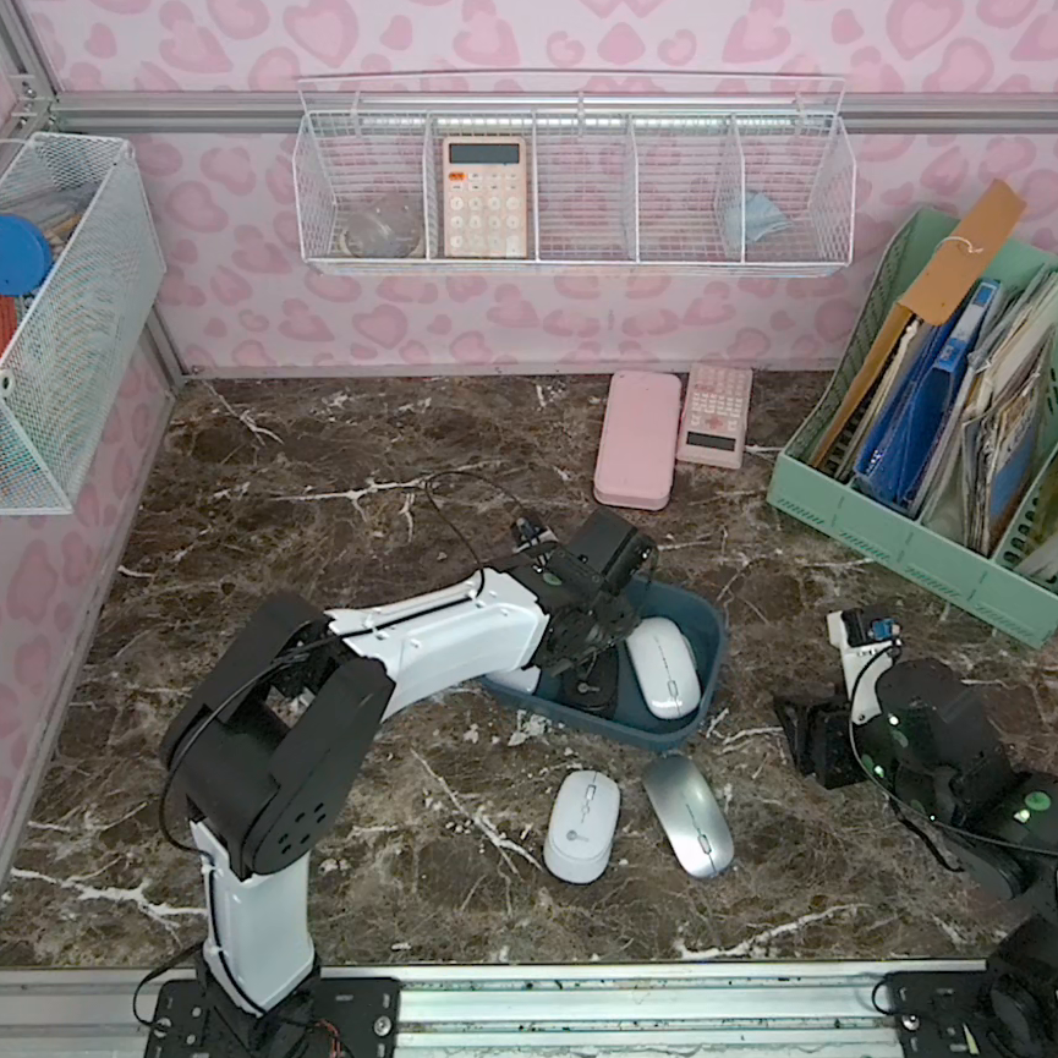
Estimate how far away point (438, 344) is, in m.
1.239
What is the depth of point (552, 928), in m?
0.800
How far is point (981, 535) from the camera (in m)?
0.954
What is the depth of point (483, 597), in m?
0.637
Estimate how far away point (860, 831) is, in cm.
84.9
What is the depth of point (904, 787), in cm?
68.8
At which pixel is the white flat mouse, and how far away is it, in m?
(580, 836), 0.824 m
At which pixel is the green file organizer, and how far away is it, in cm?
(972, 432), 87.5 cm
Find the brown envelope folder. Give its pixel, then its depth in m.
(995, 218), 0.920 m
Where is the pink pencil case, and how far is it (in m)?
(640, 433), 1.141 m
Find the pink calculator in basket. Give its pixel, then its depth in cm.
(484, 181), 96.0 cm
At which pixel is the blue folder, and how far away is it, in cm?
(903, 439), 99.9 cm
